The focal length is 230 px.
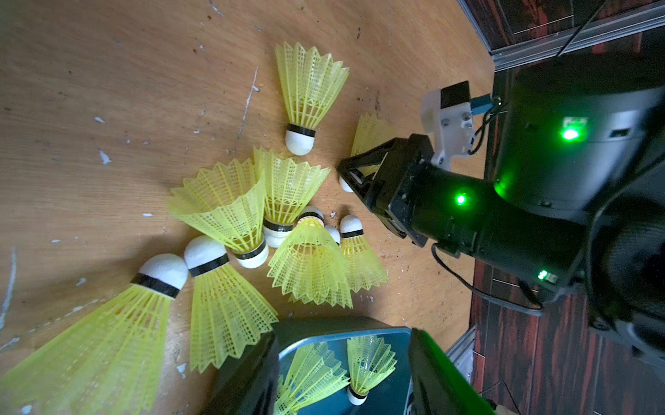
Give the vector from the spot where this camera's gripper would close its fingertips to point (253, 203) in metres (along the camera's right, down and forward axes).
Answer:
(-0.059, -0.054, 0.067)

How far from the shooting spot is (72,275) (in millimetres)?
141

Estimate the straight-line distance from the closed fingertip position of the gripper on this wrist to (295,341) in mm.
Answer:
101

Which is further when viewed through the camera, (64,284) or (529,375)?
(529,375)

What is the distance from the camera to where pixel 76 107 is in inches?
5.30

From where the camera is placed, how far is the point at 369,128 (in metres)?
0.303

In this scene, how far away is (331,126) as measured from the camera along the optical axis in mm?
268

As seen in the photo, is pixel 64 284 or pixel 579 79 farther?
pixel 64 284

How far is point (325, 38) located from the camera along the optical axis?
0.821 ft

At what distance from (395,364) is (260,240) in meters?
0.252

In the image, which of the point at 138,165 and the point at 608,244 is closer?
the point at 608,244

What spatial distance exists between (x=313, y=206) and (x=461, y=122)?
0.159 m

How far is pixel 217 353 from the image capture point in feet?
0.507

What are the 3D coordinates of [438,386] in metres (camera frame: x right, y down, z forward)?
(0.027, 0.045, 0.062)

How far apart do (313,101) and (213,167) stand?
0.102 metres

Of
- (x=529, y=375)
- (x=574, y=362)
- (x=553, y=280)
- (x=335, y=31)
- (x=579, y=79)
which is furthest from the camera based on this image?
(x=529, y=375)

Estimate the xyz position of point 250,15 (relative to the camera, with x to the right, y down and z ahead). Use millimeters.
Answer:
(-73, -153, 196)

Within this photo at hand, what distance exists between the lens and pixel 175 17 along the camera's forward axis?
16.2cm

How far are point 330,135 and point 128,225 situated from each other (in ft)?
0.642

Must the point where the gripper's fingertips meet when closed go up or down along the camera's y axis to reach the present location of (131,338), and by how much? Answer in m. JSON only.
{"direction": "down", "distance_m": 0.021}

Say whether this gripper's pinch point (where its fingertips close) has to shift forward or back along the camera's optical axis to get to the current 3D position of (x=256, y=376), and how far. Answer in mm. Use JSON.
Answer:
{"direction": "back", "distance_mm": 19}

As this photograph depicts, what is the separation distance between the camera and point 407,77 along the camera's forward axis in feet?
1.199

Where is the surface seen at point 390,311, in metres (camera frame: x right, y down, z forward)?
(0.088, 0.163, 0.392)

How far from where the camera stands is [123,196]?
152 mm

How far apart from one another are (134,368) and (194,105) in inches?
6.43

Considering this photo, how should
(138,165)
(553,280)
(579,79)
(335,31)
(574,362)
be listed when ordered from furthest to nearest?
1. (574,362)
2. (335,31)
3. (138,165)
4. (553,280)
5. (579,79)

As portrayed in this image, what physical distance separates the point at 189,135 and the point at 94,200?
0.069m
